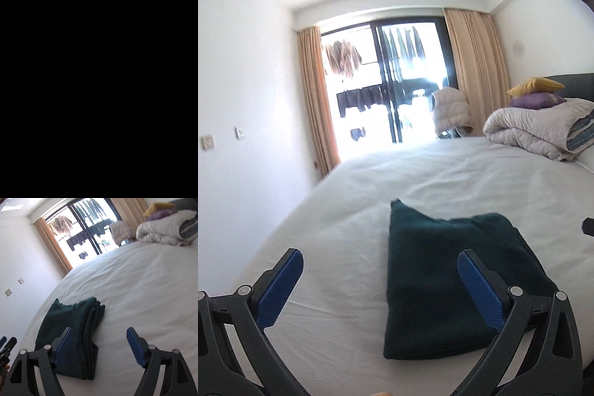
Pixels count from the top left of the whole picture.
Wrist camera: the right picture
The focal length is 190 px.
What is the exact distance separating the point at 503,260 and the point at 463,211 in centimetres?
18.9

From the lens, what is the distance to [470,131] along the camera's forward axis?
224.1 cm

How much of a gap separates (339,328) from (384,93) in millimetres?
2699

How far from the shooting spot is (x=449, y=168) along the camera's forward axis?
0.724 m

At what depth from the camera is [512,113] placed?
1.073 metres

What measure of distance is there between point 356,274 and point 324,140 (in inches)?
92.88

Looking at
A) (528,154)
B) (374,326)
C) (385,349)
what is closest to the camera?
(385,349)

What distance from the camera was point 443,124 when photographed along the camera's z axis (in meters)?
2.123

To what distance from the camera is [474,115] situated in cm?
218.6

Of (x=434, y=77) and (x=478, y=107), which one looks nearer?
(x=478, y=107)

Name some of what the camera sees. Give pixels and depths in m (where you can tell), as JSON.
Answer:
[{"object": "white wall", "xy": [218, 167], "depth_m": 0.760}, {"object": "puffy jacket", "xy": [451, 110], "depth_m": 2.049}, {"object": "white bed sheet", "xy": [446, 170], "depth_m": 0.709}, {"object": "yellow pillow", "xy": [534, 89]}, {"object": "folded grey duvet", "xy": [547, 128]}, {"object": "dark green knitted sweater", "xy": [446, 280], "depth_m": 0.211}]

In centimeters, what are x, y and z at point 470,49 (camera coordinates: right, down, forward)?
(105.4, -197.1, 180.2)

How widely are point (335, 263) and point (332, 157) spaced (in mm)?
2312

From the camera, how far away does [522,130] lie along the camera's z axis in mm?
1052

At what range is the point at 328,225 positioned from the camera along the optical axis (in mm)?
396

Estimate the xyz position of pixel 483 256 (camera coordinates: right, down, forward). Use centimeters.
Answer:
(12.7, 8.5, 24.3)

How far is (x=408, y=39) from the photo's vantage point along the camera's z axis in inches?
90.66
